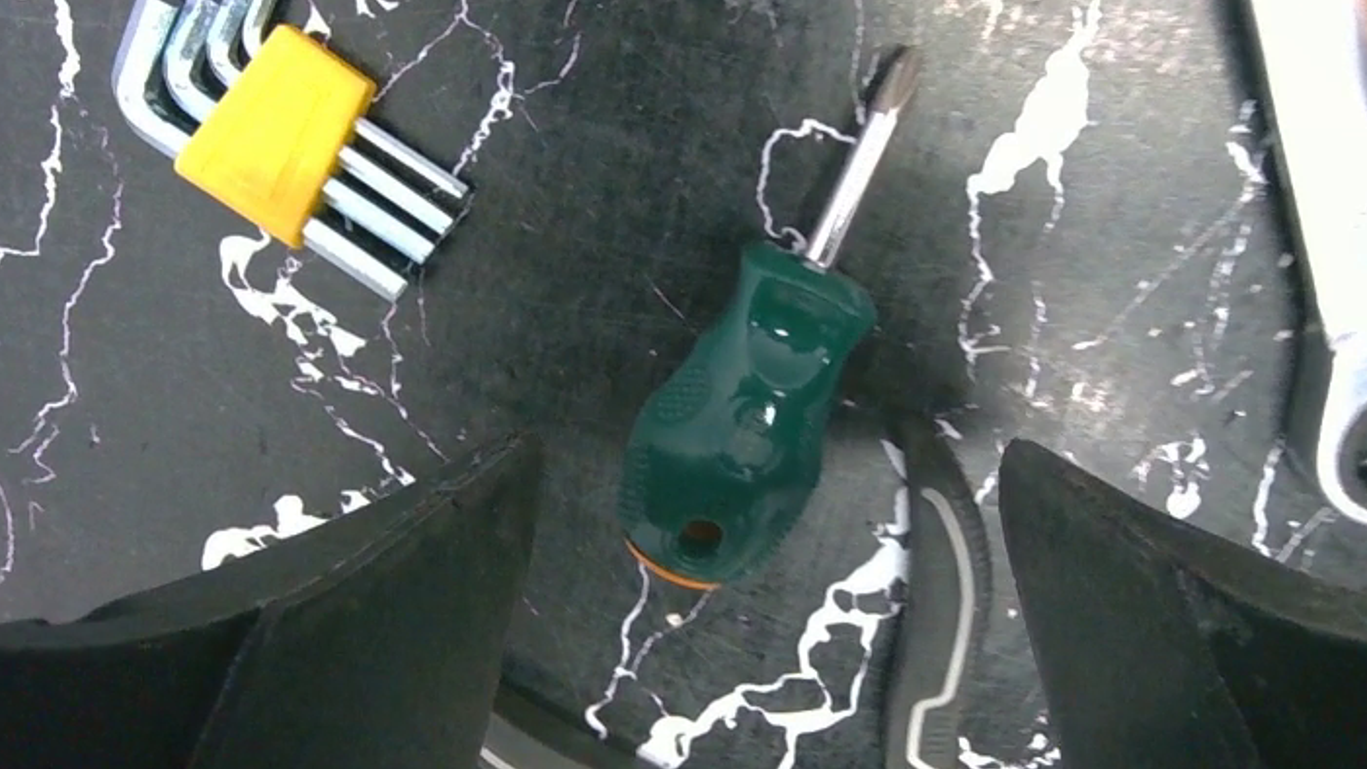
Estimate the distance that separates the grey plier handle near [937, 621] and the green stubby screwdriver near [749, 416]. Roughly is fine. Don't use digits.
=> Sixty-nine millimetres.
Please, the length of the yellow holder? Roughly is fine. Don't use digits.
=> Thirty-three millimetres.
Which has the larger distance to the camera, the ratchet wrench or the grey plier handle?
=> The grey plier handle.
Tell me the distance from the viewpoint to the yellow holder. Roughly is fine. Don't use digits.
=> One hundred forty-four millimetres.
